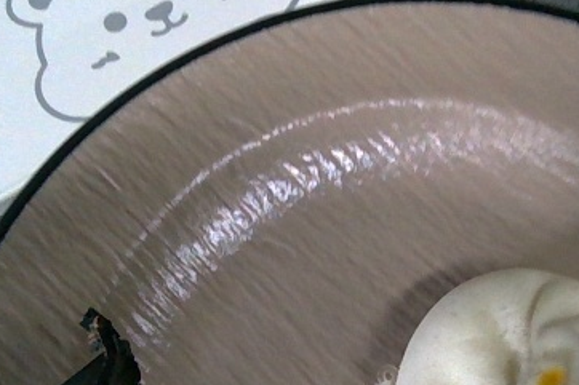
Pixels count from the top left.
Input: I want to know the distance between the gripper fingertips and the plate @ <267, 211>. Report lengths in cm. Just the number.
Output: 8.5
